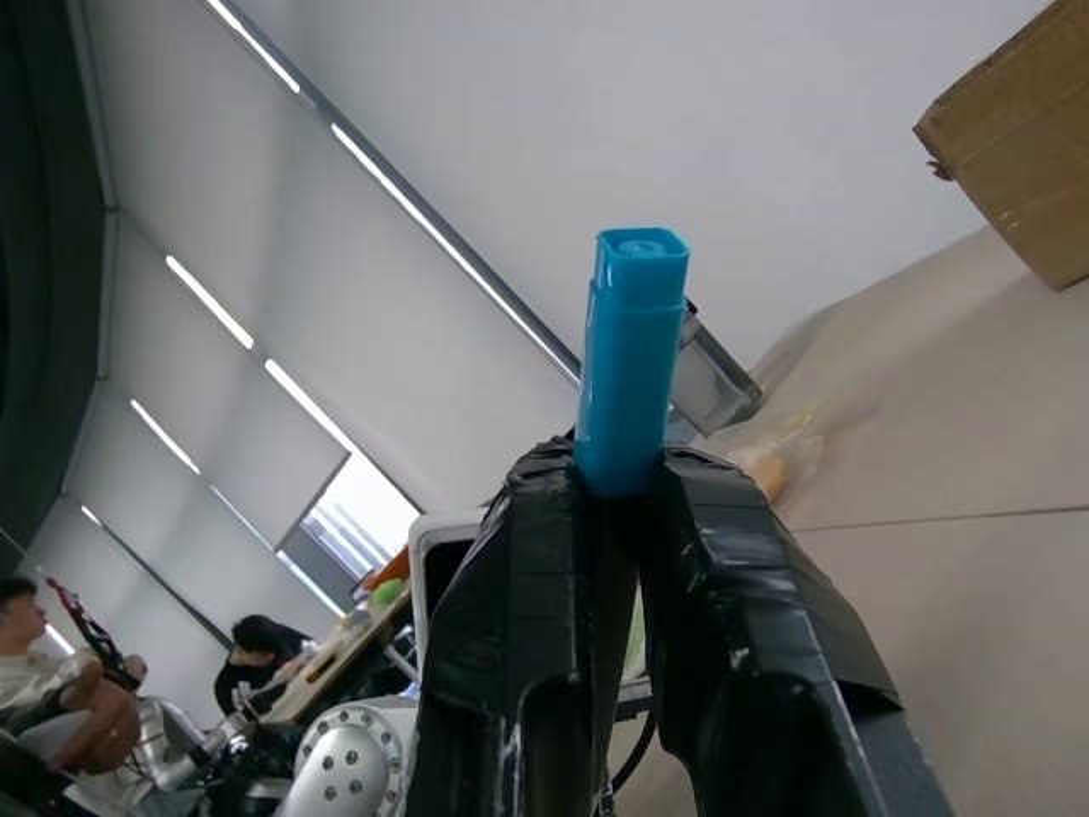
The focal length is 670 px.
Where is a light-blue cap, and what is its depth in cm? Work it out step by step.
Location: (630, 351)
Opposite edges: (618, 496), (643, 228)
Size in pixels = √((643 − 618)² + (496 − 228)²) = 269 px
True size ≈ 3.2 cm
Distance from the camera = focal length × true size / size in pixels = 670 × 3.2 / 269 = 8.0 cm
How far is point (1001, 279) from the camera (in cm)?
47.1
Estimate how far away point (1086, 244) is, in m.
0.39
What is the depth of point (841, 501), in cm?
39.5
